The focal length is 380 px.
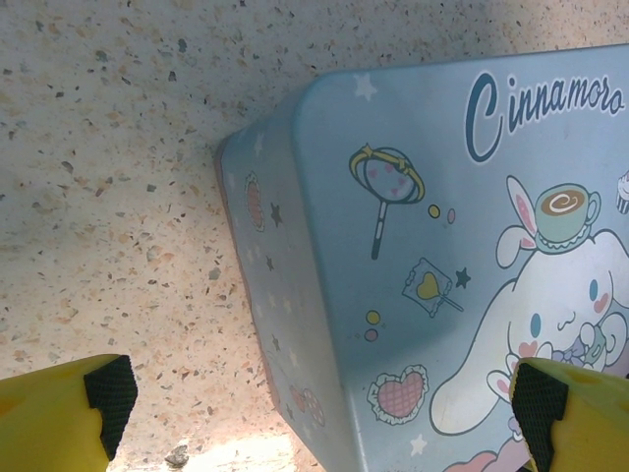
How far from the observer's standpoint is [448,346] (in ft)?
0.334

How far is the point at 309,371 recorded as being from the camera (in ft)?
0.351

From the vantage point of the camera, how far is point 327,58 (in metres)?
0.163

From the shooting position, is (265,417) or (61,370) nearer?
(61,370)

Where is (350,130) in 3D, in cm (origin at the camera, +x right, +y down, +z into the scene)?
(0.8, -2.3, 8.3)

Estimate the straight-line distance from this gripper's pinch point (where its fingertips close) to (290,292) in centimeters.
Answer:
2.3

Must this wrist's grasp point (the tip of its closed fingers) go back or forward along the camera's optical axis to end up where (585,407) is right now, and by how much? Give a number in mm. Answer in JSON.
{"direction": "back", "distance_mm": 25}

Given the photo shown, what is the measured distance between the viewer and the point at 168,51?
0.134 metres

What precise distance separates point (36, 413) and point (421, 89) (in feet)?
0.329

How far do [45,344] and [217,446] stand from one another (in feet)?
0.248

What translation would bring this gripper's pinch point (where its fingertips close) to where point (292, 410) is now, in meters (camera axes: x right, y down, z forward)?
(-0.009, 0.028, 0.043)

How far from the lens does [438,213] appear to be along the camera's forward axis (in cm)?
9.6

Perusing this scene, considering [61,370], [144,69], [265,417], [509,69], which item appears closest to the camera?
[61,370]

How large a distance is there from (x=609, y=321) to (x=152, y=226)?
6.77 inches

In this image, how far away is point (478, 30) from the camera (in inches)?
8.08

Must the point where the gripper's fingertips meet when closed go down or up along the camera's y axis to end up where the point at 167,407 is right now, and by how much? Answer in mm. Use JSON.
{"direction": "down", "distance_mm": 30}

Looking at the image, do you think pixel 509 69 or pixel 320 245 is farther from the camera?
pixel 509 69

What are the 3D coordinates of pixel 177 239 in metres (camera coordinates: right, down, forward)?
(-0.050, 0.001, 0.140)

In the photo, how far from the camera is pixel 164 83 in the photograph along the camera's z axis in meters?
0.134

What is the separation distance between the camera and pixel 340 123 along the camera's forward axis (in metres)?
0.081

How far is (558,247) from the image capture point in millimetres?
121

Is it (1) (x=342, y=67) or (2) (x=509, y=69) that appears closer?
(2) (x=509, y=69)

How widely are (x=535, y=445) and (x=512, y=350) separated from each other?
0.116 feet

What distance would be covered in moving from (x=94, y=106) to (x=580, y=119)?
6.15 inches

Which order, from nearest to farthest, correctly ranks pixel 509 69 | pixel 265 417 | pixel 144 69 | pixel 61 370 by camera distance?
pixel 61 370
pixel 509 69
pixel 144 69
pixel 265 417

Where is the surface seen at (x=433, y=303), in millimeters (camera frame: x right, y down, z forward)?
(31, 17, 98)

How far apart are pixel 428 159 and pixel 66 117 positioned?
0.112m
